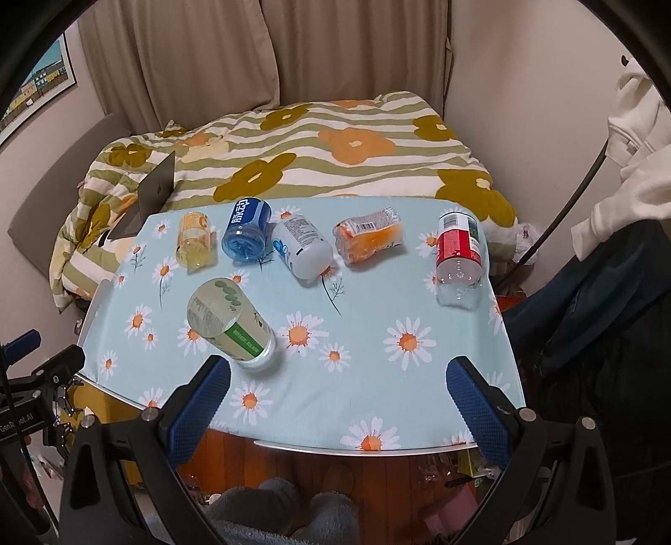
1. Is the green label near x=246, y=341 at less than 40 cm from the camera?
yes
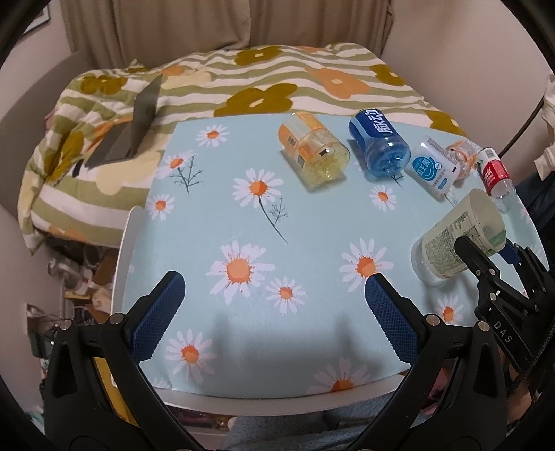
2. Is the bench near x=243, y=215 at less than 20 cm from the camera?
no
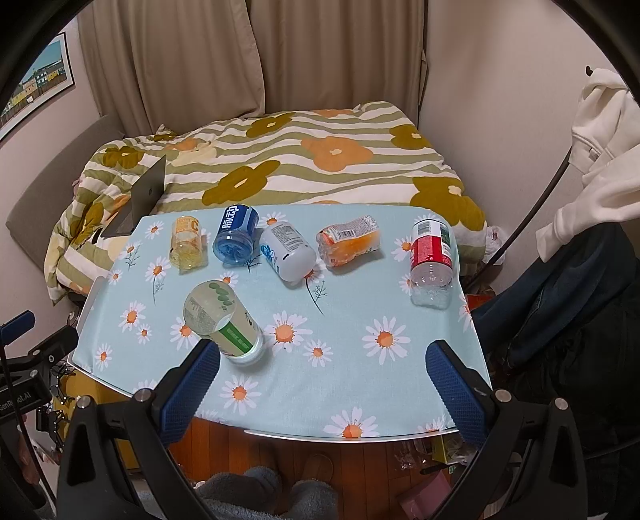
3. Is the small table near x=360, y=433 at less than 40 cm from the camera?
yes
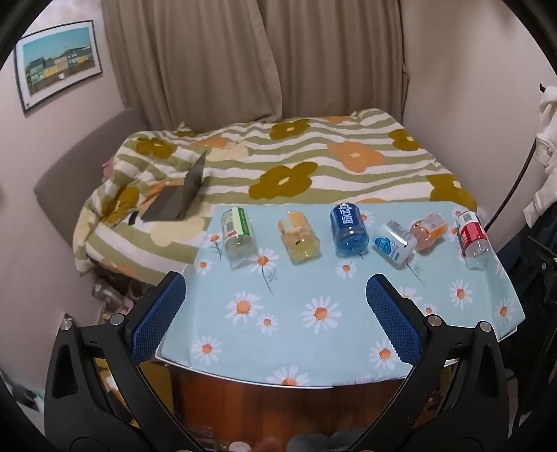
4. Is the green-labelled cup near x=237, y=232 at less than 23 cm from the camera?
no
